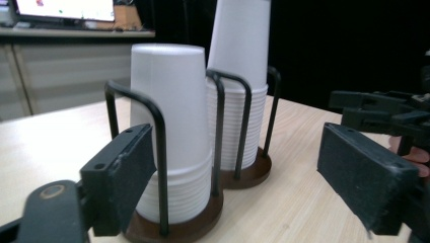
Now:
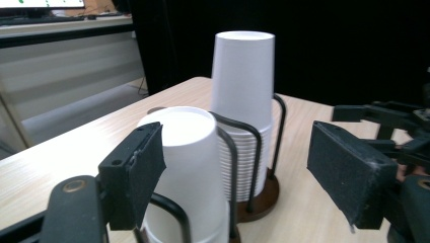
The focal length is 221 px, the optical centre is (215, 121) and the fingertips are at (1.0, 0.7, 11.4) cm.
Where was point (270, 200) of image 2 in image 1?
[259, 174]
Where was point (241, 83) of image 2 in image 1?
[238, 39]
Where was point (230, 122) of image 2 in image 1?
[224, 73]
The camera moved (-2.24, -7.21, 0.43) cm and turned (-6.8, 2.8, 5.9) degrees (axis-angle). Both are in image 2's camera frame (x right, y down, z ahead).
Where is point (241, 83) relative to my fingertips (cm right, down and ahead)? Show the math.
In image 1: (238, 39)
Lens distortion: small
With the camera's turn undone = (238, 39) rotated by (6.8, -2.8, -5.9) degrees = (218, 6)
Shift in y = 6 - 83 = -77 px
Pixels from centre = 6 - 121 = -115 px
Depth = (focal length · move down - pixels from centre · move ahead) / shift = (221 · (-7.21) - (-115) · 0.43) / (-77) = (-1593.41 - (-49.45)) / (-77) = -1543.96 / (-77) = 20.1 cm
Right of the camera = (x - centre x) · depth / focal length = (241 - 215) · 20.1 / 221 = 2.4 cm
Down from the camera = (y - centre y) · depth / focal length = (83 - 121) · 20.1 / 221 = -3.5 cm
Offset = (right, down, depth) - fingertips = (2.4, -3.5, 20.1) - (1.0, 0.7, 11.4) = (1.4, -4.2, 8.7) cm
Is that point where the fingertips would close? no
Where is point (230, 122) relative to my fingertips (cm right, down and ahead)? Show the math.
In image 1: (224, 73)
Lens distortion: small
With the camera's turn undone = (224, 73) rotated by (6.8, -2.8, -5.9) degrees = (207, 45)
Shift in y = 45 - 122 = -77 px
Pixels from centre = 45 - 121 = -76 px
Depth = (focal length · move down - pixels from centre · move ahead) / shift = (221 · (-7.21) - (-76) · 0.43) / (-77) = (-1593.41 - (-32.68)) / (-77) = -1560.73 / (-77) = 20.3 cm
Right of the camera = (x - centre x) · depth / focal length = (230 - 215) · 20.3 / 221 = 1.4 cm
Down from the camera = (y - centre y) · depth / focal length = (122 - 121) · 20.3 / 221 = 0.1 cm
Offset = (right, down, depth) - fingertips = (1.4, 0.1, 20.3) - (1.0, 0.7, 11.4) = (0.4, -0.6, 8.9) cm
Is that point where the fingertips would close? no
